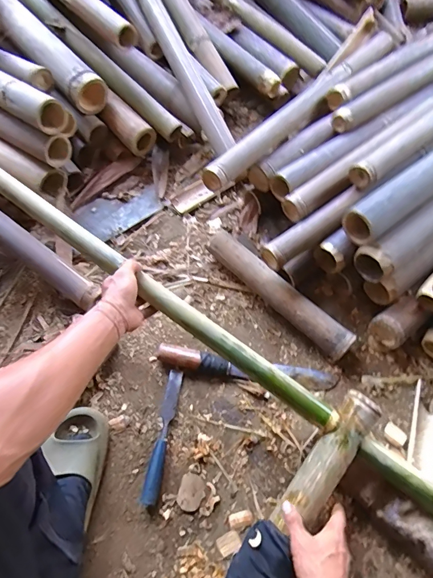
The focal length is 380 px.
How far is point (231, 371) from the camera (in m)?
0.707
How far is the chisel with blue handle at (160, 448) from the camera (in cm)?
67.4
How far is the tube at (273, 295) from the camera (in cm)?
76.6
